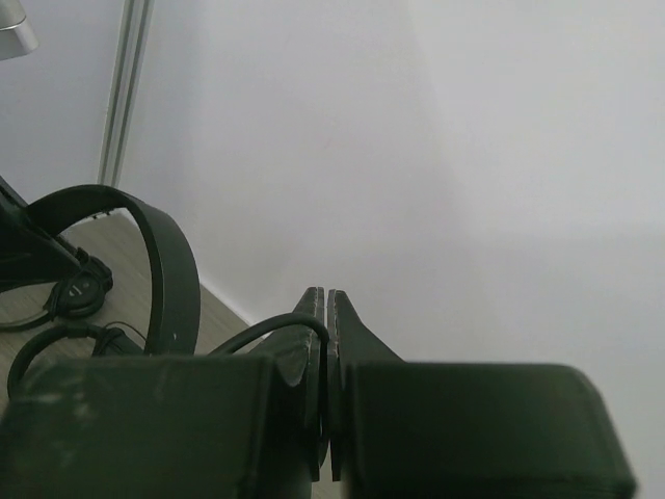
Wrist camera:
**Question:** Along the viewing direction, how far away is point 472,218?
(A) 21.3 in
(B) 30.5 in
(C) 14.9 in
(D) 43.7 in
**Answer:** A

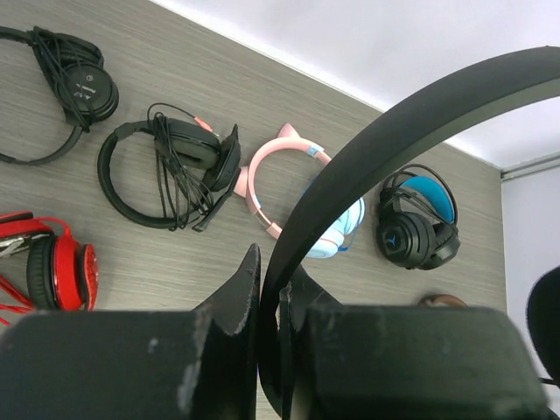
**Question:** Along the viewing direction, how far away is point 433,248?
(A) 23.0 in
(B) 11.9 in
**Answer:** A

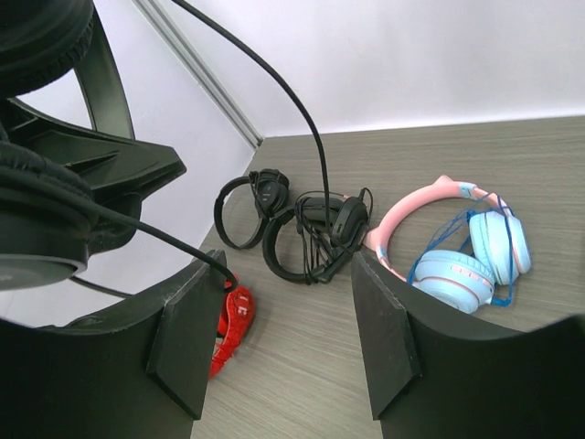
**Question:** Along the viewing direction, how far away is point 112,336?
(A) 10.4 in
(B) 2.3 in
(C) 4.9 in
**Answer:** B

